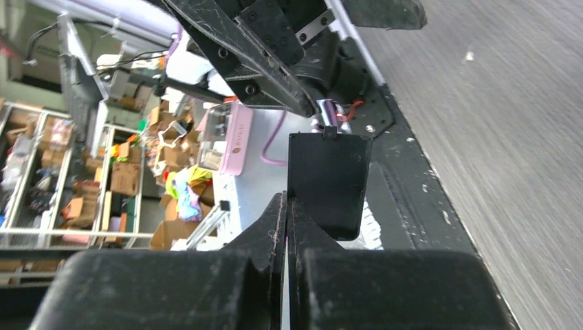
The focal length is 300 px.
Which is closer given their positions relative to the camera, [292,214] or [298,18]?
[292,214]

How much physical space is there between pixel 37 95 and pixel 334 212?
483.0 cm

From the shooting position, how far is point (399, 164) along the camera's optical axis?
0.392 m

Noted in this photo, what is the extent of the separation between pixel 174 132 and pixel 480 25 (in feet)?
11.994

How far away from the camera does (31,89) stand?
11.971 feet

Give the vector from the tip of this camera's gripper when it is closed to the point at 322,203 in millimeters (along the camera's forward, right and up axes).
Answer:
(0, 18, -2)

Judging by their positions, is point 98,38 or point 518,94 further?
point 98,38

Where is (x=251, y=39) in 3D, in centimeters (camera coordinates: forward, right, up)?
(15.9, -2.2, 6.8)

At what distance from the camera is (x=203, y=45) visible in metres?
0.184

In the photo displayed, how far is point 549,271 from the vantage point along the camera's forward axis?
10.06 inches

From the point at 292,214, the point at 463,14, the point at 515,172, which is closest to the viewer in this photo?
the point at 292,214

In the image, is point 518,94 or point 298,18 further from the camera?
point 518,94

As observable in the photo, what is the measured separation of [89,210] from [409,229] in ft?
12.040

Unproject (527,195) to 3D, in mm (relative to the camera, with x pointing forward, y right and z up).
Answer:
(277, 221, -28)

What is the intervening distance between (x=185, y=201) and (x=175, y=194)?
255 millimetres

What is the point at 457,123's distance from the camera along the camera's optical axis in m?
0.342

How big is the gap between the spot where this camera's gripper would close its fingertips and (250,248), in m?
0.071

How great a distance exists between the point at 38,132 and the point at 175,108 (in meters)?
2.944

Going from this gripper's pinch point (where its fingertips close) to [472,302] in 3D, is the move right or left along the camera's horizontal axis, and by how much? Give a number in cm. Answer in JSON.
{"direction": "right", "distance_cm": 2.2}

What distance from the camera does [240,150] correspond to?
74.5 centimetres

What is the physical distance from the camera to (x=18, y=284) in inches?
132.90

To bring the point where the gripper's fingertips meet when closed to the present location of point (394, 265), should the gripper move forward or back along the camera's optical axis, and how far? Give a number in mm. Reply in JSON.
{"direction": "back", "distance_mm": 116}

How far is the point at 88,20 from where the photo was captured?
591 millimetres

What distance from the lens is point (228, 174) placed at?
0.741m

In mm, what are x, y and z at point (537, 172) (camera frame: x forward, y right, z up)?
(274, 228, -6)

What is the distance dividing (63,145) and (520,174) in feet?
13.636

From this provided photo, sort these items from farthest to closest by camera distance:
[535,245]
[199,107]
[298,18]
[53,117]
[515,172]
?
1. [53,117]
2. [199,107]
3. [515,172]
4. [535,245]
5. [298,18]
